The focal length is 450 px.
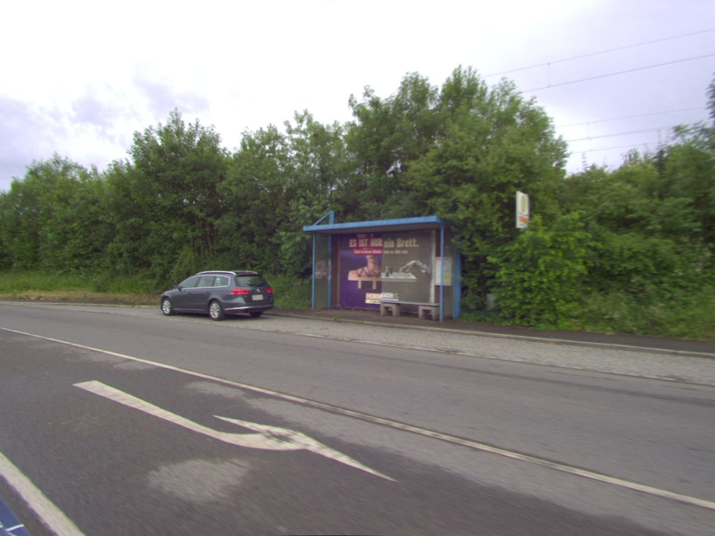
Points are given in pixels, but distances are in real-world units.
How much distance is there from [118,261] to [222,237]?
7.92m

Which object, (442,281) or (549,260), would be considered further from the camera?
(442,281)

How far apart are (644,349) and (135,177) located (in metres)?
21.2

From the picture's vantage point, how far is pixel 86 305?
20932mm

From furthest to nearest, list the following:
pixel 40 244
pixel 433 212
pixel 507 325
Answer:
pixel 40 244
pixel 433 212
pixel 507 325

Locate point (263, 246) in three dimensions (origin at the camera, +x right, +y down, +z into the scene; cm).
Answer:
(-445, -97, 2084)

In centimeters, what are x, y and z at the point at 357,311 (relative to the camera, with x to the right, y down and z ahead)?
(-1, 146, 1534)

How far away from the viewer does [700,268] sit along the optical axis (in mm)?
10694

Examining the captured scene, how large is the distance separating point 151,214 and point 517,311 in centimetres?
1818

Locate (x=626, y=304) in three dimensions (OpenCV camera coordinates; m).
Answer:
(6.40, 0.85, 11.01)

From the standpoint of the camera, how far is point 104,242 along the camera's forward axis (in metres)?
25.4

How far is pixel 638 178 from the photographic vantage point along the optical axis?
1451 cm

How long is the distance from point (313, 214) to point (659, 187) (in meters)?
10.1

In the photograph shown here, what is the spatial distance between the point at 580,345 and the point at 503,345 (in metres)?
1.51

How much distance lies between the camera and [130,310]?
59.7ft

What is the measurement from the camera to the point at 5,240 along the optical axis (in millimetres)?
32678

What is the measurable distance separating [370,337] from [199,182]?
47.9 ft

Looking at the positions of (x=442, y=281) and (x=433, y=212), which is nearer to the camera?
(x=442, y=281)

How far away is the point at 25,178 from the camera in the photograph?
33.0 m

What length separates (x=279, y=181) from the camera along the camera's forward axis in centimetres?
1800

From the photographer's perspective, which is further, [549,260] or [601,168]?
[601,168]

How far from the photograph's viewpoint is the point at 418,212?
532 inches

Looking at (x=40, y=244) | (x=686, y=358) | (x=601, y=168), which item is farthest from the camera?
(x=40, y=244)
